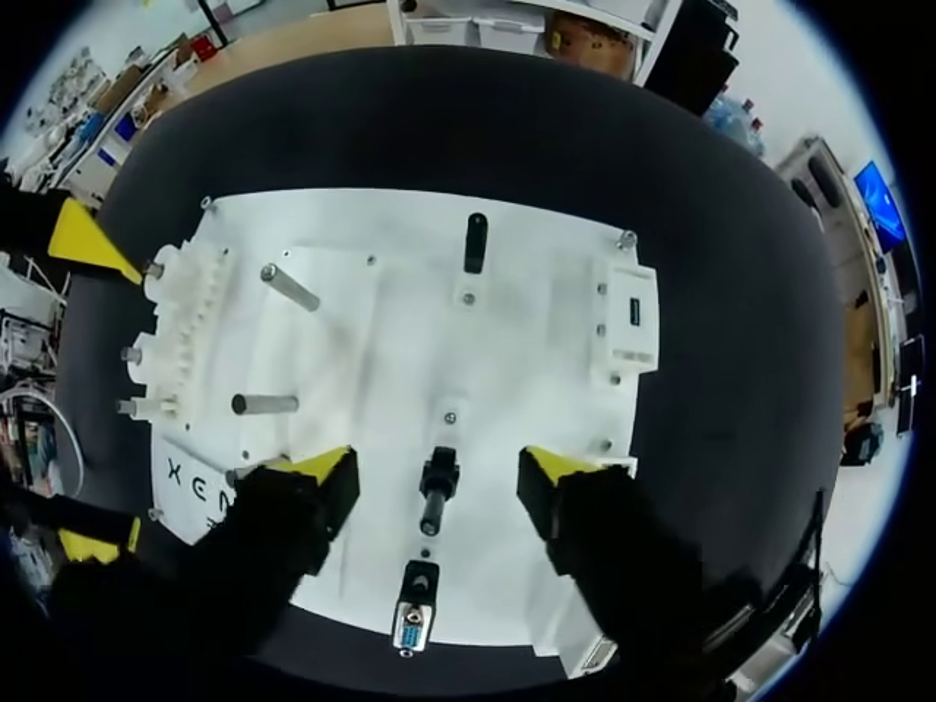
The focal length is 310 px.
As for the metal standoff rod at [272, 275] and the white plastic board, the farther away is the white plastic board.
